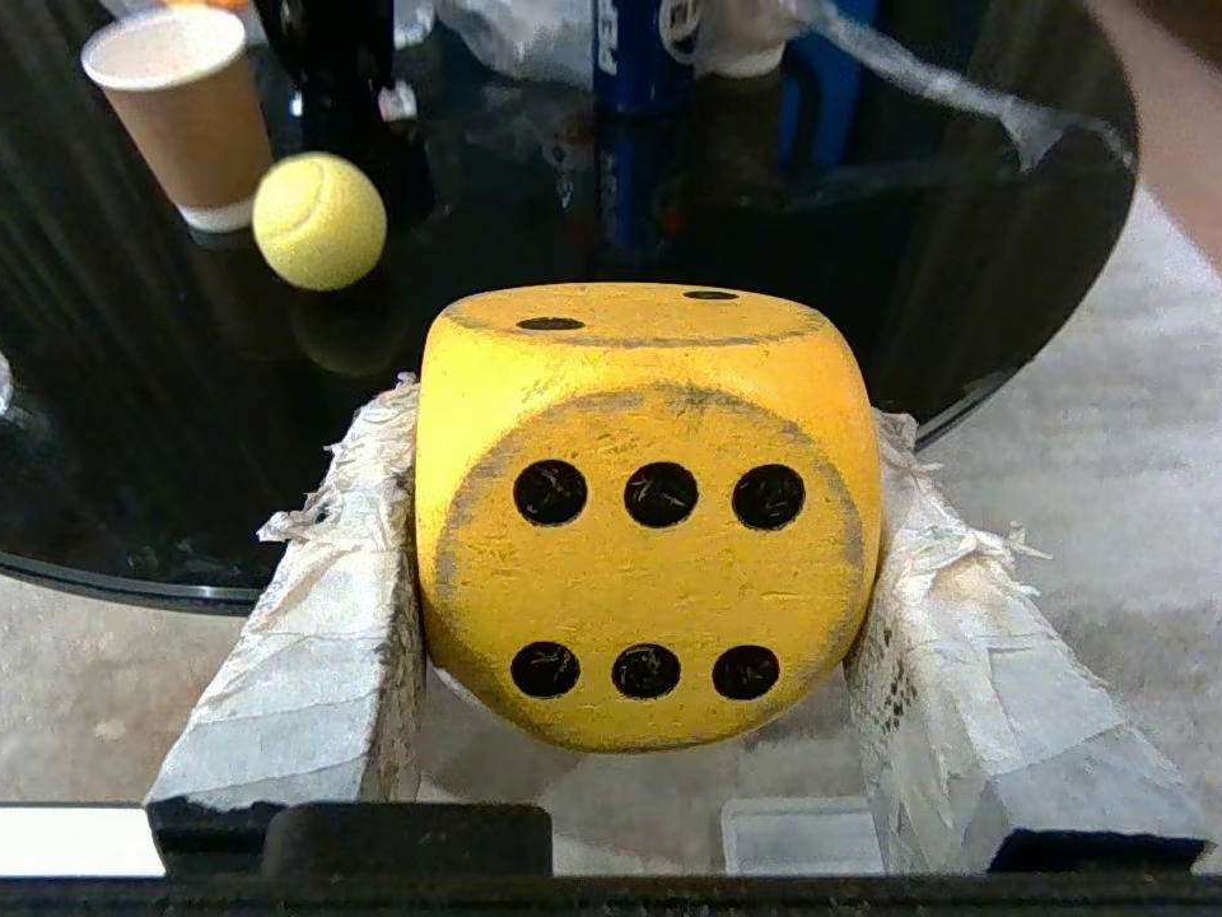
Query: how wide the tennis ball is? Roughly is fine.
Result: approximately 64 mm
